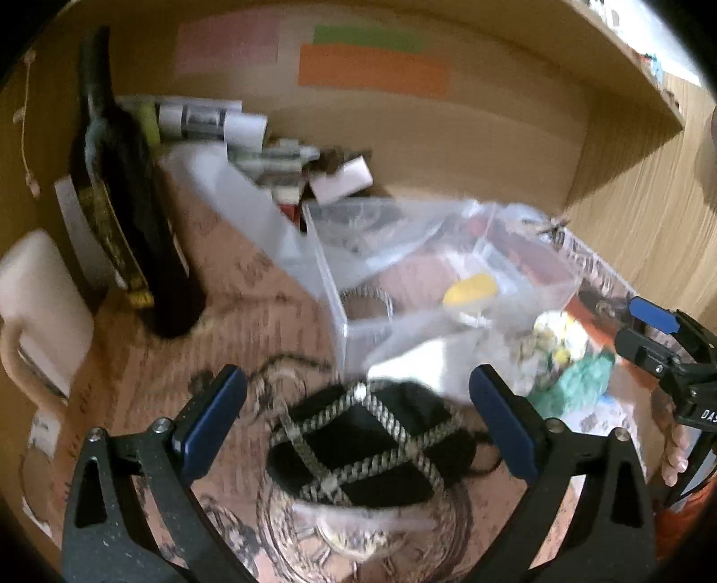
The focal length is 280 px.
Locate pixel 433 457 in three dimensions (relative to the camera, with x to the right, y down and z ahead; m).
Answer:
(0.040, 0.089, 0.123)

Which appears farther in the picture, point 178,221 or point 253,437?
point 178,221

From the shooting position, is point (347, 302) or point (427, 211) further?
point (427, 211)

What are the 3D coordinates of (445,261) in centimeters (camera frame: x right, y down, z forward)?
(11.1, -3.7, 33.9)

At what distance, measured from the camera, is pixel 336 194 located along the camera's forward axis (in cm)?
31.7

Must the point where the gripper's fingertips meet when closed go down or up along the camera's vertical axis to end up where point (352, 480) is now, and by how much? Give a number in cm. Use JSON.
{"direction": "down", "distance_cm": 5.4}

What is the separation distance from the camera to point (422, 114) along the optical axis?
326mm

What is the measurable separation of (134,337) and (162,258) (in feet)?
0.33

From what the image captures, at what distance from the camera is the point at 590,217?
0.37m

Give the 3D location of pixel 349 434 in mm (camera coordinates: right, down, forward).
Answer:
(-5, 76, 131)

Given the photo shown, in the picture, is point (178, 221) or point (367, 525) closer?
point (367, 525)

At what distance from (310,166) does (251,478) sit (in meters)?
0.30

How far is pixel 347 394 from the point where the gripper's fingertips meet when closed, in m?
0.04

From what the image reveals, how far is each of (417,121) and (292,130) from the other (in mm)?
175

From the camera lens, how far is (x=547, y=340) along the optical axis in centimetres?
19.3

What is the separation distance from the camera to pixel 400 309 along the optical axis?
0.27 m

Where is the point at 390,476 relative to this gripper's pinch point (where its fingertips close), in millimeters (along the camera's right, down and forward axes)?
(15, 55, -21)

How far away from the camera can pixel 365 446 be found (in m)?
0.12

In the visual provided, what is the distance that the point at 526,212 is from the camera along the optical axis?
446mm

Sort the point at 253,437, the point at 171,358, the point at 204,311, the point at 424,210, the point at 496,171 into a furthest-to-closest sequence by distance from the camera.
the point at 496,171 → the point at 424,210 → the point at 204,311 → the point at 171,358 → the point at 253,437

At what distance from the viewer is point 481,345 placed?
16.1cm

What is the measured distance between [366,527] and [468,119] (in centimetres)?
47.9

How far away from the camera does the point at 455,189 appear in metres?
0.41

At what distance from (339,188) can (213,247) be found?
6.41 inches

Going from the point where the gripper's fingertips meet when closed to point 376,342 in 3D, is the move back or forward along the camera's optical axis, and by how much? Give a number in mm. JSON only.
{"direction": "forward", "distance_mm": 37}

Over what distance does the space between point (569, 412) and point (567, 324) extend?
0.256 ft

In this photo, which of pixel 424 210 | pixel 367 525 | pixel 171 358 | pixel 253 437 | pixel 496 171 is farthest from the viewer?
pixel 496 171
